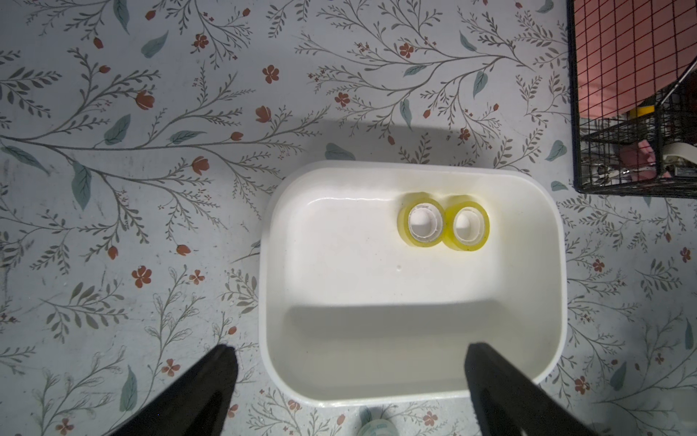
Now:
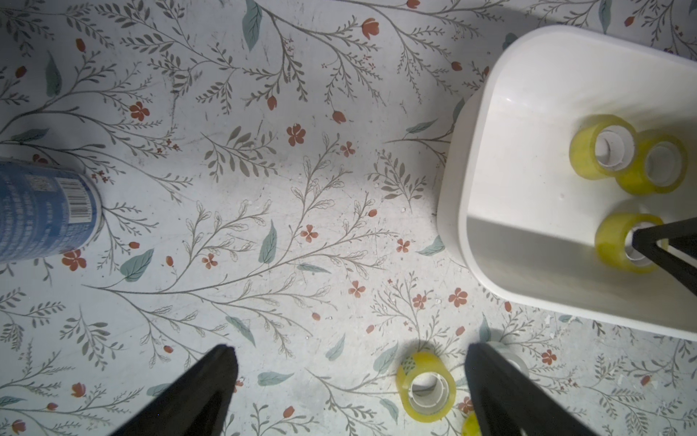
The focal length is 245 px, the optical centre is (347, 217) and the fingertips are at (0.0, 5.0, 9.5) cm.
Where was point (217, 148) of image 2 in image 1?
[59, 309]
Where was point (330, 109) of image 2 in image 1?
[173, 244]
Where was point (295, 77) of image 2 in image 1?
[133, 223]
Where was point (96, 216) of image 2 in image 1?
out of view
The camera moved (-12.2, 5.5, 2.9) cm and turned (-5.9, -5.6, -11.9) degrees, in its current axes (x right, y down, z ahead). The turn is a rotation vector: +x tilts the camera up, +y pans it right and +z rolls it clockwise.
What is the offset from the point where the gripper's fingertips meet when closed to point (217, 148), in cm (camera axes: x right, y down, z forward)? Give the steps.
Same point in image 1: (59, 309)
Lens distortion: small
Corrected for the turn = (59, 309) rotated by (5.9, 5.6, 11.9) degrees = (106, 223)
Parallax in x = 106 - 217 = -111 px
Pixels from centre = 106 - 347 = -241 px
Depth = (focal length * move right - pixels from centre * move ahead) / parallax = (245 * (-12.2) - (-241) * 2.9) / (-111) = (-2989 - (-698.9)) / (-111) = -2290.1 / (-111) = 20.6 cm
Right of the camera: about -11.0 cm
Down from the camera: about -5.5 cm
From the fingertips = (right, down, depth) - fingertips = (-11.0, -5.5, 20.6) - (0.0, 5.0, 9.5) = (-11.0, -10.5, 11.1) cm
Would closing now pinch that exact spot? no
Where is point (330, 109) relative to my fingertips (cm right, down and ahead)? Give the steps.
Same point in image 1: (173, 244)
Lens distortion: small
Corrected for the turn = (173, 244) rotated by (5.9, 5.6, 11.9) degrees = (207, 186)
Parallax in x = 207 - 330 = -123 px
Pixels from centre = 207 - 347 = -140 px
Depth = (focal length * move right - pixels from centre * move ahead) / parallax = (245 * (-12.2) - (-140) * 2.9) / (-123) = (-2989 - (-406)) / (-123) = -2583 / (-123) = 21.0 cm
Right of the camera: about -1.5 cm
Down from the camera: about -8.7 cm
From the fingertips = (right, down, depth) - fingertips = (-1.5, -8.7, 21.0) - (0.0, 5.0, 9.5) = (-1.5, -13.7, 11.5) cm
Would closing now pinch that exact spot? no
